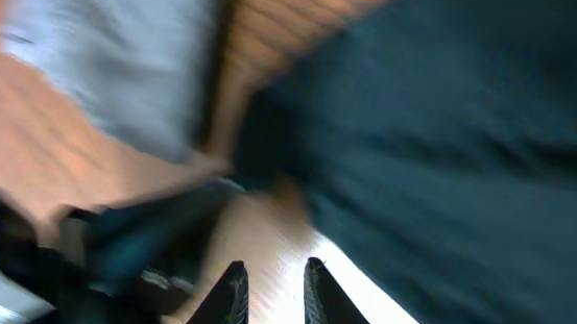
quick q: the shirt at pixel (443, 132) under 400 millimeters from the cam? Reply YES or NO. YES
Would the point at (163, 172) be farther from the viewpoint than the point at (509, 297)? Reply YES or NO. YES
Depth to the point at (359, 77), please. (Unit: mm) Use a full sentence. Measured from the camera, the point at (359, 77) is 207 millimeters away.
